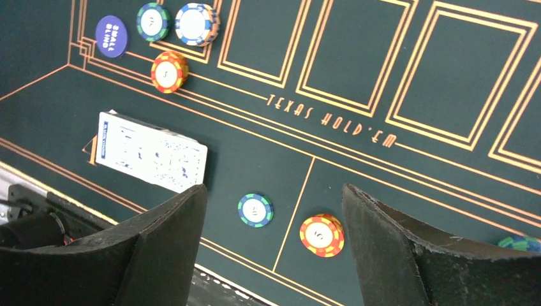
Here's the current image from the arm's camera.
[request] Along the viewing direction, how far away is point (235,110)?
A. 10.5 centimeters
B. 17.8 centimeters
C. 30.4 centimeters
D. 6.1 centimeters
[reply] C
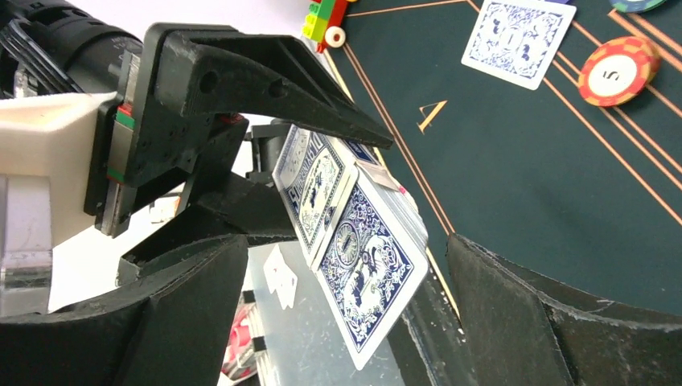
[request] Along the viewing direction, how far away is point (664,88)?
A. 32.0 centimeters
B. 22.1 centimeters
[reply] B
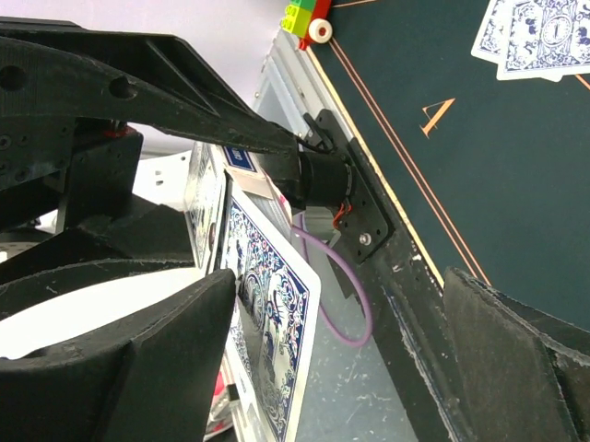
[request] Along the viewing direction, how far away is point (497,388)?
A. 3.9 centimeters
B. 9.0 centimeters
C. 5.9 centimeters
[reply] B
